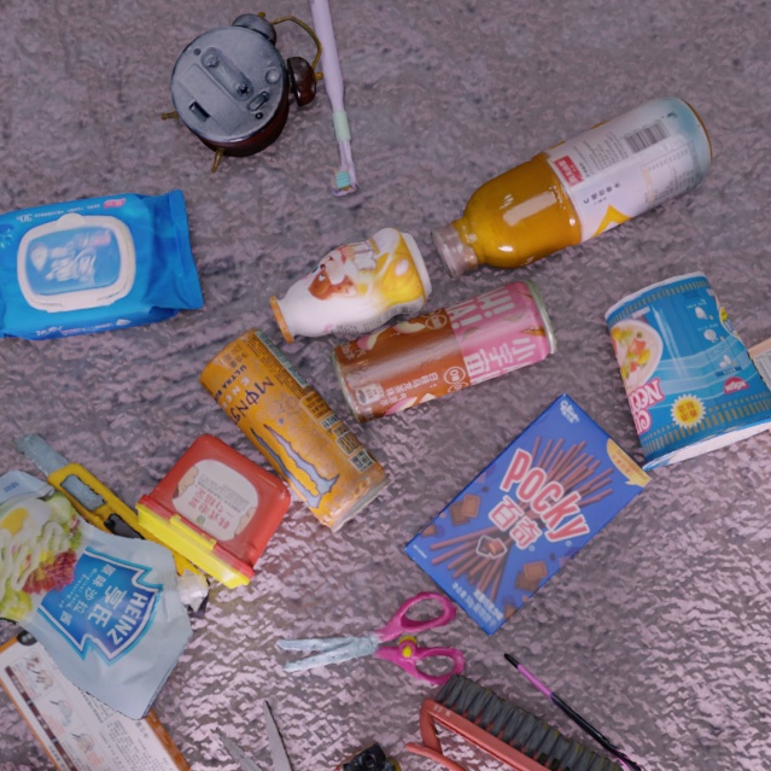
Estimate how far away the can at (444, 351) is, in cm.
76.5
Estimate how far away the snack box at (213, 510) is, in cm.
76.6
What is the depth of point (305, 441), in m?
0.743
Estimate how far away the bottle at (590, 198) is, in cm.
75.6
